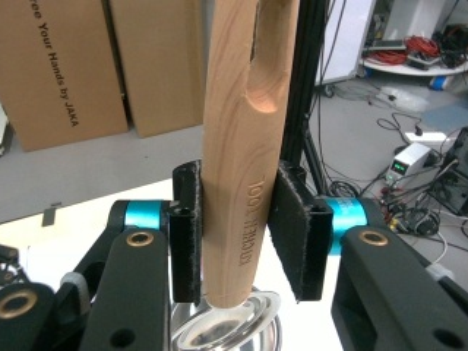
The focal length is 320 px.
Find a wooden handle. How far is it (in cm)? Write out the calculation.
Position in the image: (234, 193)
Opposite edges: (204, 148), (278, 155)
Span in pixels = √((278 - 204)² + (155 - 148)²) = 74 px
Real span ≈ 2.1 cm
Distance from the camera = focal length × real span / span in pixels = 320 × 2.1 / 74 = 9.1 cm
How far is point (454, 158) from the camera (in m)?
1.305
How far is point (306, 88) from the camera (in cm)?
129.1
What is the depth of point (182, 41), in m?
1.667
